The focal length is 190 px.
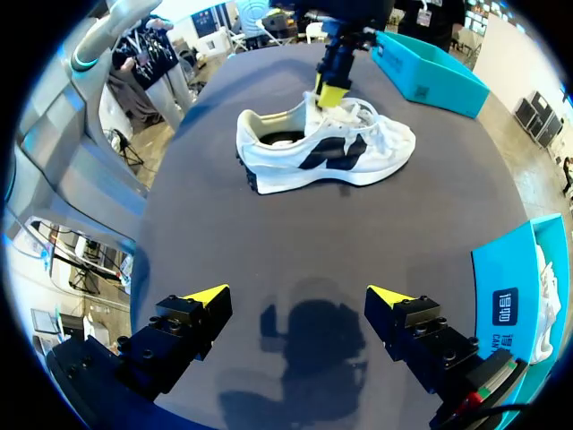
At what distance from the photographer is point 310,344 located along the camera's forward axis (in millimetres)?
206

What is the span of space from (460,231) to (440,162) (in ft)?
0.483

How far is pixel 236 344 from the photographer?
211 millimetres

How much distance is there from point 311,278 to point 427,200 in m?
0.230

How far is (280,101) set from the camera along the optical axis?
39.3 centimetres

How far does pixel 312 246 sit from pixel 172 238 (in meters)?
0.247

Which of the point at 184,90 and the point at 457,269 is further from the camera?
the point at 184,90

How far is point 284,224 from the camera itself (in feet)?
0.893

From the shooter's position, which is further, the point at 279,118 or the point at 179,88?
the point at 179,88

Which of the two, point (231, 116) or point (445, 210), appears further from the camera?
point (231, 116)

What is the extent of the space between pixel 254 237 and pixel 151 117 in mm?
2991

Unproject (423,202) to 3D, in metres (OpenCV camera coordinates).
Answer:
(0.206, -0.031, 0.264)

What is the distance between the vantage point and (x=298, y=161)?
23.2 centimetres

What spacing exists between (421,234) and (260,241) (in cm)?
24.3

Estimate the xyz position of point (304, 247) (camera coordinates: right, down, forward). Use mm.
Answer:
(8, 37, 256)

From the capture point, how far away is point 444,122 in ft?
1.104

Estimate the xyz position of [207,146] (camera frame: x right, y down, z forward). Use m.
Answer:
(-0.202, -0.163, 0.358)

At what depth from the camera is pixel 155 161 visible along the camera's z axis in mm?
1500

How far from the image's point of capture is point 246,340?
0.213 meters

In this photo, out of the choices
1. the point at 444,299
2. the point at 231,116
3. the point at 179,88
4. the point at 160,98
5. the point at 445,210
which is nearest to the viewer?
the point at 444,299

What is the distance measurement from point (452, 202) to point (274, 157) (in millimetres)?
313

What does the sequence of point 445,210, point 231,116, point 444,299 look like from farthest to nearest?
point 231,116 > point 445,210 > point 444,299

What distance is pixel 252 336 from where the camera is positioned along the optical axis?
215 millimetres
